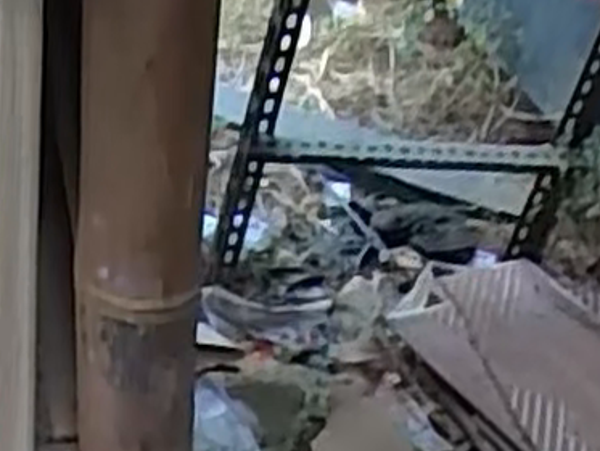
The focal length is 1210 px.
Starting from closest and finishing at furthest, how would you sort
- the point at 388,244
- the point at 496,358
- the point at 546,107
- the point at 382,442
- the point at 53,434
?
the point at 53,434
the point at 382,442
the point at 496,358
the point at 388,244
the point at 546,107

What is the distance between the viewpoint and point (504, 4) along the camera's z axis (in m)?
1.821

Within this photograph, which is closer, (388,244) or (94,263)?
(94,263)

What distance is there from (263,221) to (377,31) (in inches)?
20.56

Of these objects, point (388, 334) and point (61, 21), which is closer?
point (61, 21)

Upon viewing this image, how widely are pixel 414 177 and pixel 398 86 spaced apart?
29.2cm

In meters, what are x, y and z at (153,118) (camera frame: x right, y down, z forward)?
(-0.091, -0.067, 0.748)

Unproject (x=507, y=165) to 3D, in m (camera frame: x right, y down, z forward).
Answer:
(0.235, -0.070, 1.419)

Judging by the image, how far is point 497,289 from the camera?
1.435 m

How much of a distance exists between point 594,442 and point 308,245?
42.3 centimetres

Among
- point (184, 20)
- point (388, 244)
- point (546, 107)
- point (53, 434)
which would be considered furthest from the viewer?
point (546, 107)

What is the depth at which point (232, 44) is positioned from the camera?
2.017m

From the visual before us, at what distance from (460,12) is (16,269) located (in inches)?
53.11

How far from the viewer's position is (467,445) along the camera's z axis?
4.111 feet

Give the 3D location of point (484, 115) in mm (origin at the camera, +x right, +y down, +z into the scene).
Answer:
(266, -161, 1798)

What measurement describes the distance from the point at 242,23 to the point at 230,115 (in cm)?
47.3

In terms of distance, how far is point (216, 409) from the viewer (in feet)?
3.904

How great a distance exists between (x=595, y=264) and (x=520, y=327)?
167 mm

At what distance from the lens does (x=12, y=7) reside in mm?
573

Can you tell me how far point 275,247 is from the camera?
1.493 metres

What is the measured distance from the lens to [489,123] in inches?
70.77

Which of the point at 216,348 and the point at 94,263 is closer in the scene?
the point at 94,263

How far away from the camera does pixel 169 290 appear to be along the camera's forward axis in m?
0.725
